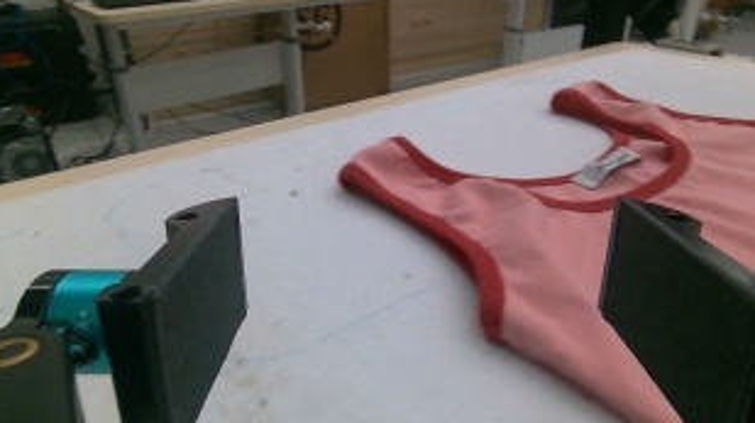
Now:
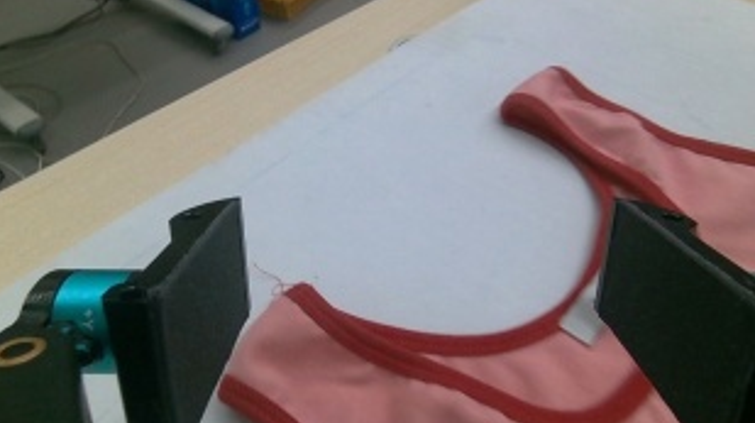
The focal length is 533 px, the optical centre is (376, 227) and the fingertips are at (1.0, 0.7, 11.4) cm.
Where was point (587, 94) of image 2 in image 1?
[619, 96]
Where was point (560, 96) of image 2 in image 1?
[598, 97]
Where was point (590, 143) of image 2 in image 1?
[616, 115]
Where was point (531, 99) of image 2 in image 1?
[573, 92]
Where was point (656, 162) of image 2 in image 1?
[667, 124]
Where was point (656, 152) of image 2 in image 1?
[667, 121]
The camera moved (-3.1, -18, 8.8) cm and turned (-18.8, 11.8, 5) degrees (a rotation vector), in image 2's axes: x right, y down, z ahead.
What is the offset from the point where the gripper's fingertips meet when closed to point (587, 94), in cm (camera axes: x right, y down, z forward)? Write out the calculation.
In image 1: (619, 96)
Lens distortion: small
Corrected for the turn = (619, 96) rotated by (18.8, -11.8, -5) degrees = (500, -115)
Disparity in y = -115 - 94 = -209 px
Pixels from centre = -115 - 227 = -342 px
Depth = (focal length × move down - pixels from centre × move ahead) / disparity = (533 × (-18) - (-342) × 8.8) / (-209) = (-9594 - (-3009.6)) / (-209) = -6584.4 / (-209) = 31.5 cm
Right of the camera ≈ 12.6 cm
Down from the camera ≈ -8.0 cm
From the fingertips = (right, down, depth) - fingertips = (12.6, -8.0, 31.5) - (1.0, 0.7, 11.4) = (11.6, -8.7, 20.1) cm
Between the fingers? no
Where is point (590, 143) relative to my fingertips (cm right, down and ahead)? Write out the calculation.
In image 1: (616, 115)
Lens distortion: small
Corrected for the turn = (616, 115) rotated by (18.8, -11.8, -5) degrees = (497, -91)
Disparity in y = -91 - 143 = -234 px
Pixels from centre = -91 - 227 = -318 px
Depth = (focal length × move down - pixels from centre × move ahead) / disparity = (533 × (-18) - (-318) × 8.8) / (-234) = (-9594 - (-2798.4)) / (-234) = -6795.6 / (-234) = 29.0 cm
Right of the camera = (x - centre x) × depth / focal length = (590 - 376) × 29.0 / 533 = 11.6 cm
Down from the camera = (y - centre y) × depth / focal length = (143 - 227) × 29.0 / 533 = -4.6 cm
From the fingertips = (right, down, depth) - fingertips = (11.6, -4.6, 29.0) - (1.0, 0.7, 11.4) = (10.6, -5.3, 17.6) cm
Between the fingers? no
